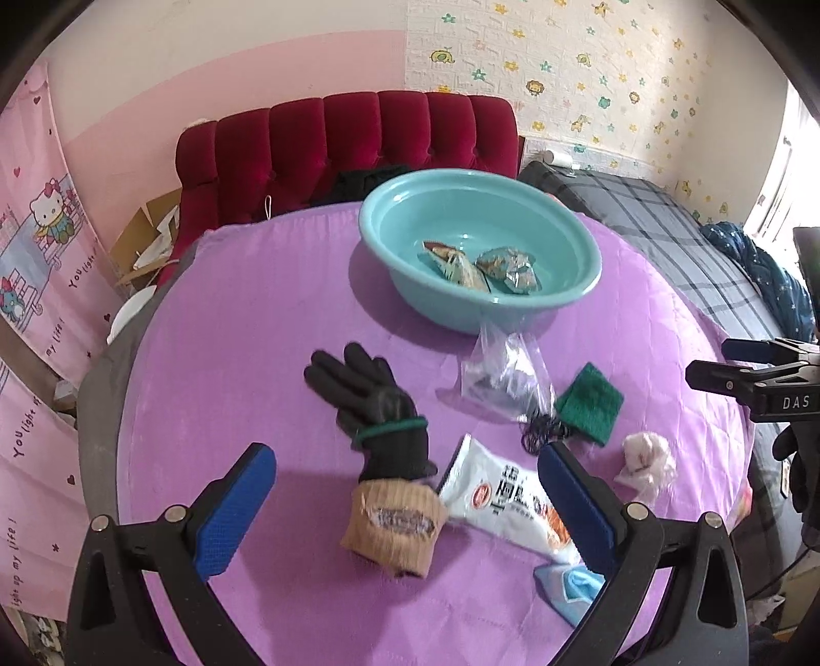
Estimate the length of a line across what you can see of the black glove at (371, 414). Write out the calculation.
Actual size ≈ 6.1 cm
Opposite edges: (342, 430), (408, 395)
Apparent size = √((408 - 342)² + (430 - 395)²) = 75 px
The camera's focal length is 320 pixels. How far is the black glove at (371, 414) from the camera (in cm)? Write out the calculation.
Depth = focal length × actual size / apparent size = 320 × 6.1 / 75 = 26.0 cm
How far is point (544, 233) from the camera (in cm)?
37.2
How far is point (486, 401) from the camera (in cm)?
26.0
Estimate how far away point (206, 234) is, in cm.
39.9
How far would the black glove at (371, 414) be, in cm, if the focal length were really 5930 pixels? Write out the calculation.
Depth = focal length × actual size / apparent size = 5930 × 6.1 / 75 = 482.3 cm
